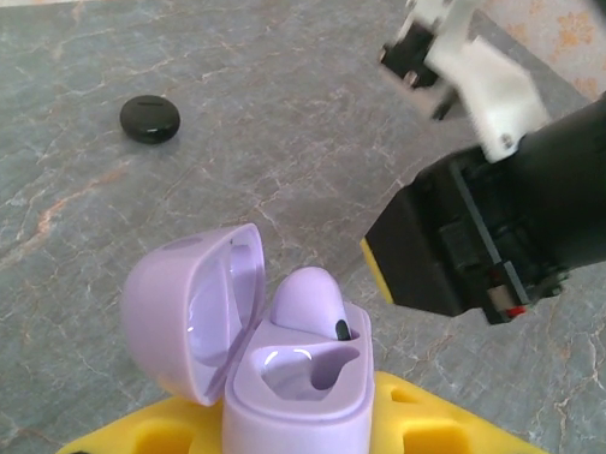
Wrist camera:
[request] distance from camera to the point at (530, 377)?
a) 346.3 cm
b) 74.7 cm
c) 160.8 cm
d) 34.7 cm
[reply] d
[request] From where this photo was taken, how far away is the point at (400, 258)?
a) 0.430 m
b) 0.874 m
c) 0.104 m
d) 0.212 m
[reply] d
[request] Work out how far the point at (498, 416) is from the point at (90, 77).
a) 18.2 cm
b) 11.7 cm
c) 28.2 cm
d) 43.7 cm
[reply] d
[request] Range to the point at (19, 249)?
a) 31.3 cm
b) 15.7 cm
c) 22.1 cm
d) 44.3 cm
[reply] a
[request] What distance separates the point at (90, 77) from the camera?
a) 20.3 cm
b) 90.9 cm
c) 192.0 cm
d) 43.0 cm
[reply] d
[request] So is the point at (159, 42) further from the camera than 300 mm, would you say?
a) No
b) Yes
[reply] b
